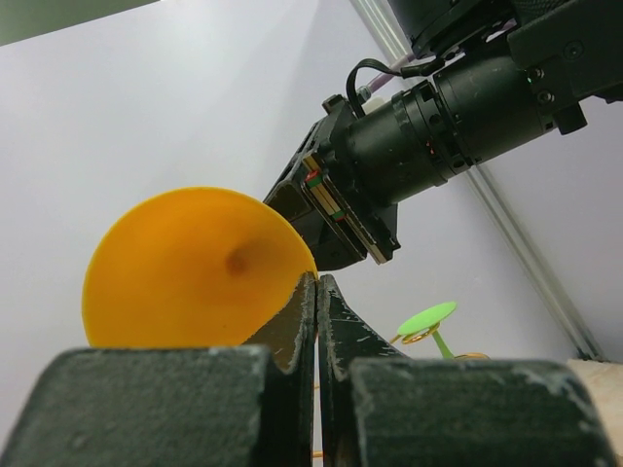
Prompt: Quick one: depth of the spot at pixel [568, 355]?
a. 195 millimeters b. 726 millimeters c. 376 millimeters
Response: b

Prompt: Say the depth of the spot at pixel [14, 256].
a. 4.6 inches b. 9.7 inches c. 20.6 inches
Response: c

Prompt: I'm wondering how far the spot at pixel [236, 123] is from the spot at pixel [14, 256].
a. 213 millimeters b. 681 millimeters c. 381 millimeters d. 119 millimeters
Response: c

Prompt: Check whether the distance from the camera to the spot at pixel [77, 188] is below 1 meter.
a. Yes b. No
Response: a

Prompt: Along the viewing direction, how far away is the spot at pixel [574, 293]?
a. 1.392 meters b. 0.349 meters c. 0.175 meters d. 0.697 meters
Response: d

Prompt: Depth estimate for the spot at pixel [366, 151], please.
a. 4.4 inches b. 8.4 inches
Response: b

